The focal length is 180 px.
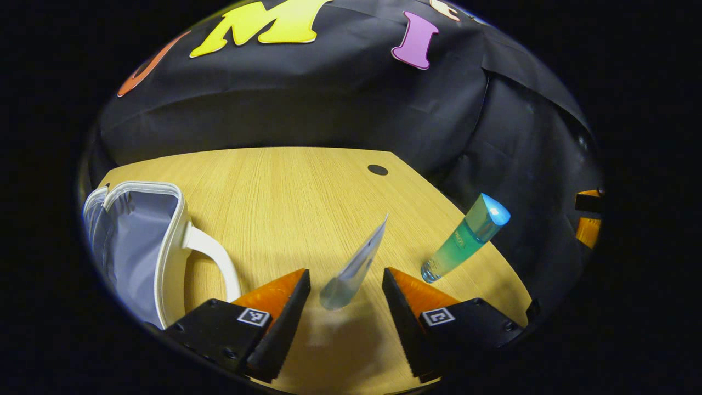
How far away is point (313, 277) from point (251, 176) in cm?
24.3

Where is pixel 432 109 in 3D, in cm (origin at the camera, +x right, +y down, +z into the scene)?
(27.8, -34.9, 46.8)

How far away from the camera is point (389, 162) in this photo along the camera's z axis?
0.488 metres

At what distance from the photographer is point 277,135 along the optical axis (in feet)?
1.317

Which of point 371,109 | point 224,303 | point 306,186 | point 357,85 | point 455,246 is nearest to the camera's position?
point 224,303

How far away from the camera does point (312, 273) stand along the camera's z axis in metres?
0.174

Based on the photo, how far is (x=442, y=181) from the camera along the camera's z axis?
0.667 metres

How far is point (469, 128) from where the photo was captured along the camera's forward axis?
50.5 cm

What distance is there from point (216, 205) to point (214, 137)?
0.882 ft

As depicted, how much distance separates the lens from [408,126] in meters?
0.508

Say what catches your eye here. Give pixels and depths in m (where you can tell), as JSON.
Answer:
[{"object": "slim silvery tube", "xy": [356, 264]}, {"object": "wooden table", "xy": [285, 197], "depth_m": 0.269}, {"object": "white suitcase", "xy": [131, 241]}, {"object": "blue cap", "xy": [489, 215], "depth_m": 0.112}]

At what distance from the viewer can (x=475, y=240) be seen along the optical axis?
0.426 ft

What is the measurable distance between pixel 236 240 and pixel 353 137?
43.1 cm

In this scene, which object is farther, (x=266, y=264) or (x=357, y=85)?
(x=357, y=85)

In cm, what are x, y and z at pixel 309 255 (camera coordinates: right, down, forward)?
(-4.8, 7.3, 19.1)

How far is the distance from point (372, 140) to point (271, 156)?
303 millimetres

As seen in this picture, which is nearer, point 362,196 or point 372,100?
point 362,196

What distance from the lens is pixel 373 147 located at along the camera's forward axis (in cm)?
53.4
